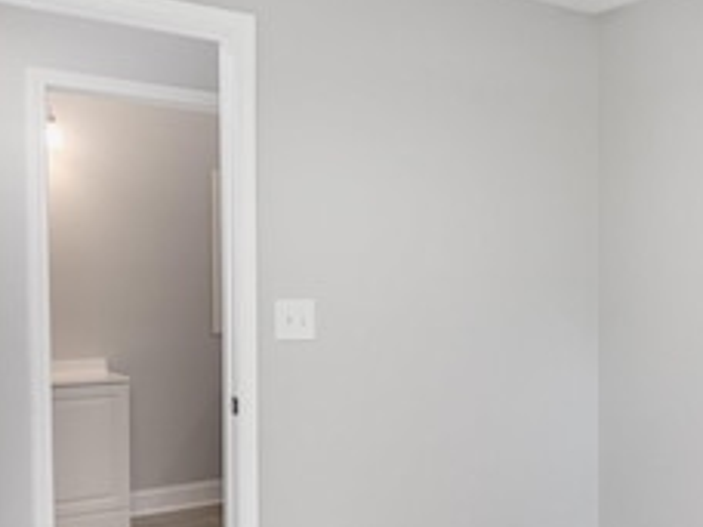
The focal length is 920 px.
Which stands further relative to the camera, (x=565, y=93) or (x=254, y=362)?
(x=565, y=93)

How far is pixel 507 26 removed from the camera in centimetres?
348

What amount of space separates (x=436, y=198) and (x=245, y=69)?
30.9 inches

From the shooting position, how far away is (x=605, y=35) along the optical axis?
3.62 m

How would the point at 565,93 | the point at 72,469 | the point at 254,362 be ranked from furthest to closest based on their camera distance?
the point at 72,469
the point at 565,93
the point at 254,362

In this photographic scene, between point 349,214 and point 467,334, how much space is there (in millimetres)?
632

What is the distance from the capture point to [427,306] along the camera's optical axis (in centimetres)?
332

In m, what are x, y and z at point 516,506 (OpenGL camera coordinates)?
(0.63, -0.93, -3.46)

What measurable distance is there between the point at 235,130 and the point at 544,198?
123 centimetres

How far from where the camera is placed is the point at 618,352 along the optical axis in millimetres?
3554

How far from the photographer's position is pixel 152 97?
4.33 meters

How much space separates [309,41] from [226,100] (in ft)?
1.12

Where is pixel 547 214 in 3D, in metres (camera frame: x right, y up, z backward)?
(0.77, 0.20, -3.56)

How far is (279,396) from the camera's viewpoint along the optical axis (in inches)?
120

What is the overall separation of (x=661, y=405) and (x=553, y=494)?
57 centimetres

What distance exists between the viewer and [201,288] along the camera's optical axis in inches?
235

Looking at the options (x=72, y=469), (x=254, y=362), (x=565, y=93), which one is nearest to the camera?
(x=254, y=362)

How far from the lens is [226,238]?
3026mm

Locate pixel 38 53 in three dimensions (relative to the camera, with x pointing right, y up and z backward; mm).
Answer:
(-1125, 787, -3910)

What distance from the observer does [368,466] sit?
10.5 feet

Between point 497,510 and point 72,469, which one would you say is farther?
point 72,469

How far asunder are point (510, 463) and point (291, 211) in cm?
127
